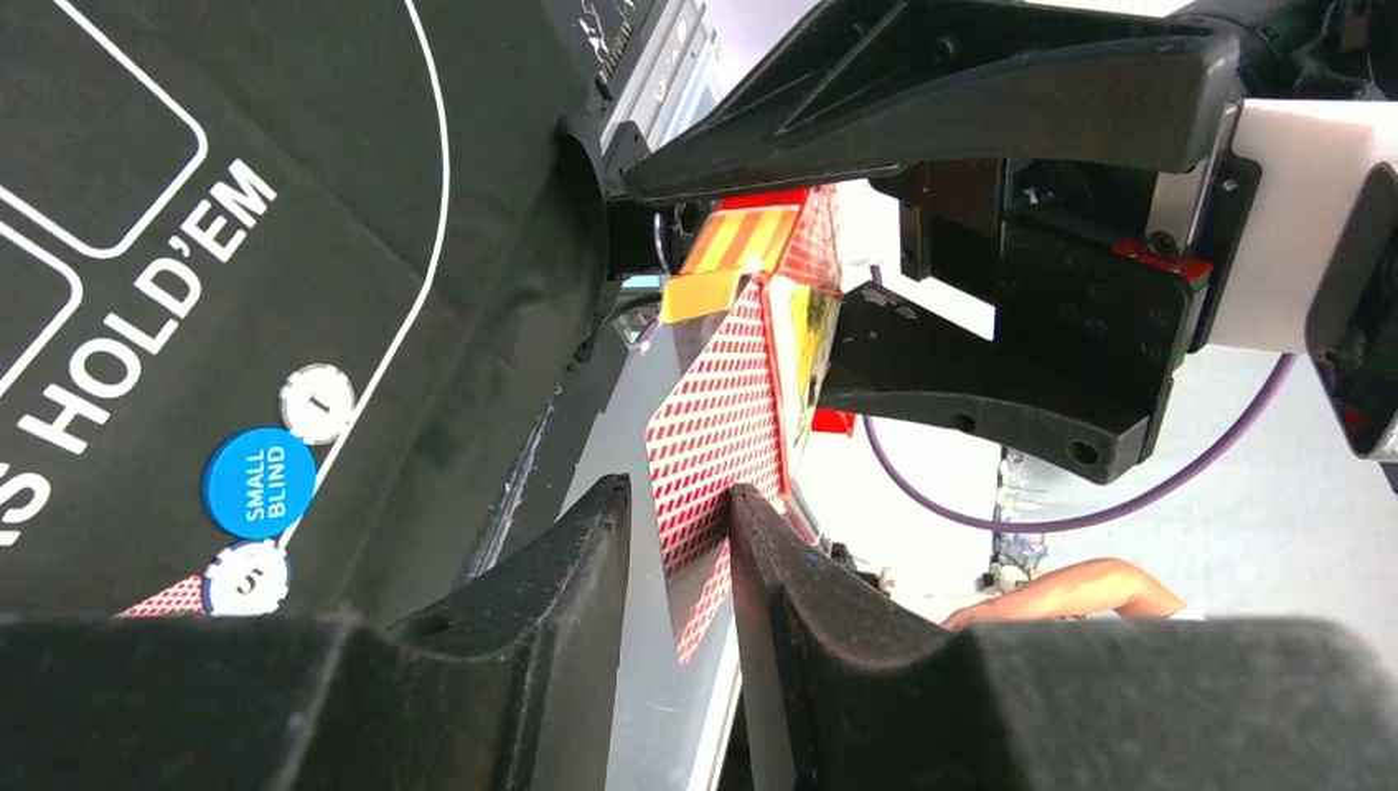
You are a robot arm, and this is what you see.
Query: So how far away from us is the blue button in this picture, in inches? A rough figure will do.
Result: 13
Query: Ignore everything else; how wide is the blue button, in inches? A rough figure will do.
Result: 2
